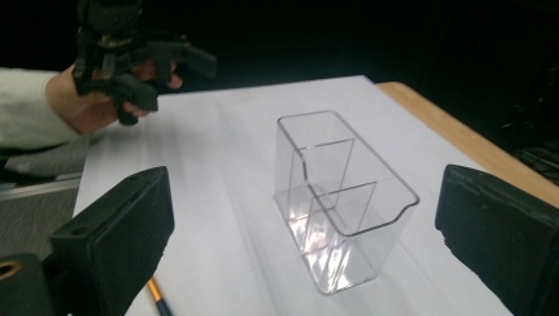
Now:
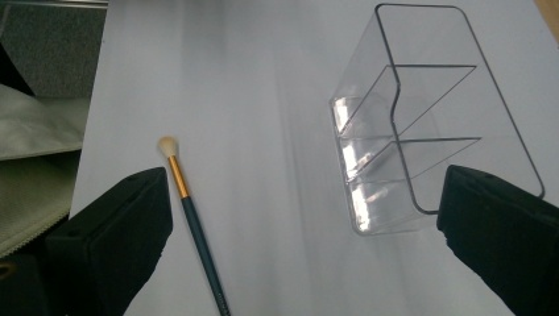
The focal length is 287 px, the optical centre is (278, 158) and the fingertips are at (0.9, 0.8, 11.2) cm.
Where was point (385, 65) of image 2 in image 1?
[292, 151]
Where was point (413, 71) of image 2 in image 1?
[313, 150]
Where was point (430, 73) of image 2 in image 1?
[325, 149]
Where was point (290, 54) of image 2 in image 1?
[235, 170]
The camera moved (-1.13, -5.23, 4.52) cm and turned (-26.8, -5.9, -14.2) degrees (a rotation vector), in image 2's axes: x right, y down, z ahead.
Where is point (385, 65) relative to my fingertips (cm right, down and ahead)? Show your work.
Same point in image 1: (292, 151)
Lens distortion: small
With the camera's turn undone = (292, 151) rotated by (26.8, 5.9, 14.2) degrees = (346, 13)
Disparity in y = 13 - 65 = -52 px
Pixels from centre = 13 - 158 = -145 px
Depth = (focal length × move down - pixels from centre × move ahead) / disparity = (287 × (-5.23) - (-145) × 4.52) / (-52) = (-1501.01 - (-655.4)) / (-52) = -845.61 / (-52) = 16.3 cm
Right of the camera = (x - centre x) × depth / focal length = (385 - 278) × 16.3 / 287 = 6.1 cm
Down from the camera = (y - centre y) × depth / focal length = (65 - 158) × 16.3 / 287 = -5.3 cm
From the fingertips = (right, down, depth) - fingertips = (6.1, -5.3, 16.3) - (0.9, 0.8, 11.2) = (5.2, -6.1, 5.1) cm
Is that point where the fingertips would close? no
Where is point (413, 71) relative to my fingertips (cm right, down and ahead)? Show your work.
Same point in image 1: (313, 150)
Lens distortion: small
With the camera's turn undone = (313, 150) rotated by (26.8, 5.9, 14.2) degrees = (370, 18)
Disparity in y = 18 - 71 = -53 px
Pixels from centre = 18 - 158 = -140 px
Depth = (focal length × move down - pixels from centre × move ahead) / disparity = (287 × (-5.23) - (-140) × 4.52) / (-53) = (-1501.01 - (-632.8)) / (-53) = -868.21 / (-53) = 16.4 cm
Right of the camera = (x - centre x) × depth / focal length = (413 - 278) × 16.4 / 287 = 7.7 cm
Down from the camera = (y - centre y) × depth / focal length = (71 - 158) × 16.4 / 287 = -5.0 cm
From the fingertips = (right, down, depth) - fingertips = (7.7, -5.0, 16.4) - (0.9, 0.8, 11.2) = (6.8, -5.8, 5.2) cm
Is that point where the fingertips would close? no
